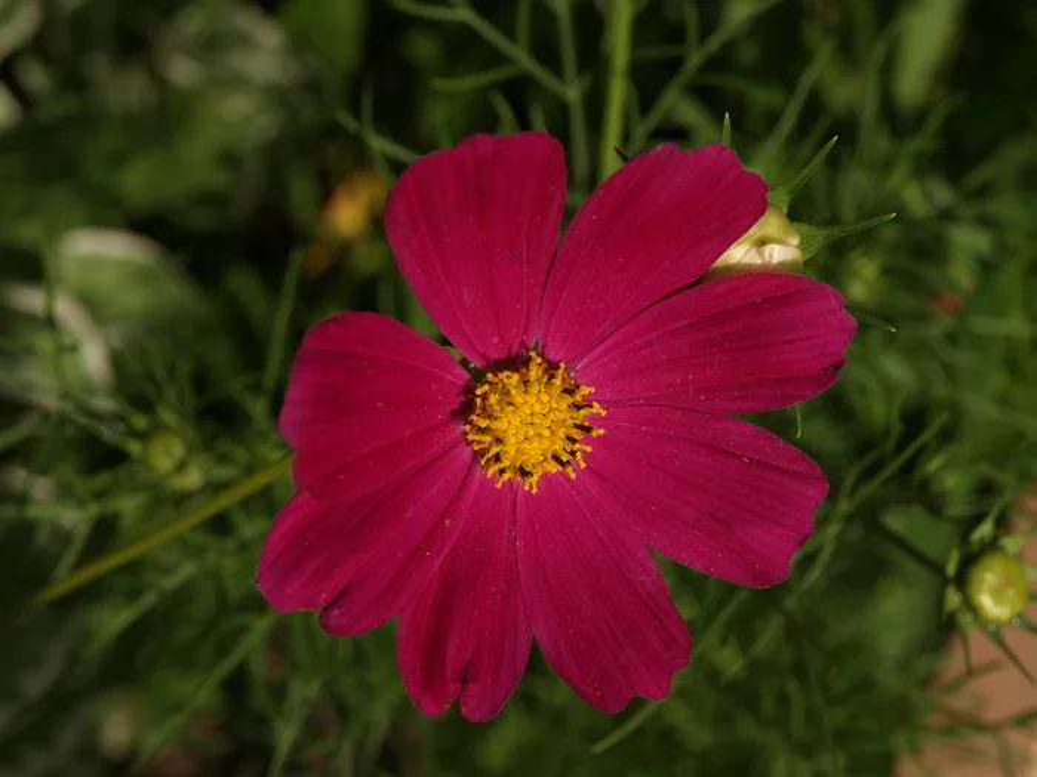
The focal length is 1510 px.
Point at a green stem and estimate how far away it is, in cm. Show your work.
Position in the image: (160, 533)
Endpoints: (27, 604), (291, 462)
Apparent size = sqrt((291 - 27)^2 + (604 - 462)^2) = 300 px
Actual size ≈ 3.6 cm
Distance = focal length * actual size / apparent size = 1510 * 3.6 / 300 = 18.1 cm
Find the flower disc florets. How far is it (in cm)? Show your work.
Position in the image: (531, 422)
Endpoints: (473, 447), (593, 389)
Apparent size = sqrt((593 - 473)^2 + (447 - 389)^2) = 133 px
Actual size ≈ 1.6 cm
Distance = focal length * actual size / apparent size = 1510 * 1.6 / 133 = 18.2 cm
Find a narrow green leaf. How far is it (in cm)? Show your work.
Position in the image: (833, 233)
Endpoints: (800, 243), (895, 215)
Apparent size = sqrt((895 - 800)^2 + (243 - 215)^2) = 99 px
Actual size ≈ 1.1 cm
Distance = focal length * actual size / apparent size = 1510 * 1.1 / 99 = 16.8 cm
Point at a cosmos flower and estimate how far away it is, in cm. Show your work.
Position in the image: (551, 426)
Endpoints: (365, 631), (756, 178)
Apparent size = sqrt((756 - 365)^2 + (631 - 178)^2) = 598 px
Actual size ≈ 7.1 cm
Distance = focal length * actual size / apparent size = 1510 * 7.1 / 598 = 17.9 cm
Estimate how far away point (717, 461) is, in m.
0.184
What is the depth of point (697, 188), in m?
0.167
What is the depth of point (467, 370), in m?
0.185
